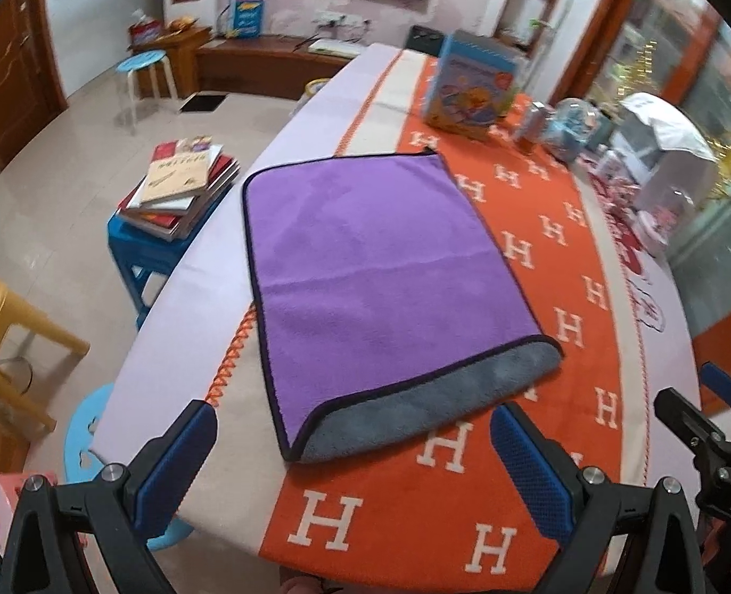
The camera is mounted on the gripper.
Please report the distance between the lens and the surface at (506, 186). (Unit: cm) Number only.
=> 47.6
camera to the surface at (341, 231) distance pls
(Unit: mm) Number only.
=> 343
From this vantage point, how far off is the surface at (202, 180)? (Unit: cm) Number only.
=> 59.4
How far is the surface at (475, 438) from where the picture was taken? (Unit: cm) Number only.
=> 26.2
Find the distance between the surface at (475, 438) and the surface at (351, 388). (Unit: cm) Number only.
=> 12.2
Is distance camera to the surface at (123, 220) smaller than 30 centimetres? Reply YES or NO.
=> NO
